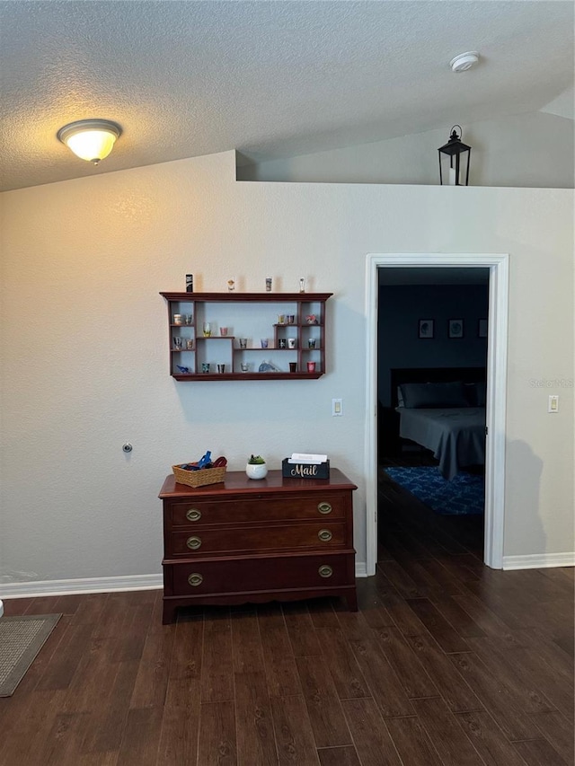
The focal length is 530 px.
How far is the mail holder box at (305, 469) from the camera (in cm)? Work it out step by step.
Endpoints: (281, 468), (329, 470)
Physical size ≈ 29.6 cm
Apparent size = √((329 − 281)² + (470 − 468)²) = 48 px
Depth = focal length × physical size / apparent size = 530 × 29.6 / 48 = 326.8 cm
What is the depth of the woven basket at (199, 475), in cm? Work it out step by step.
Endpoints: (172, 474), (225, 475)
Physical size ≈ 31.1 cm
Apparent size = √((225 − 172)² + (475 − 474)²) = 53 px
Depth = focal length × physical size / apparent size = 530 × 31.1 / 53 = 311.0 cm
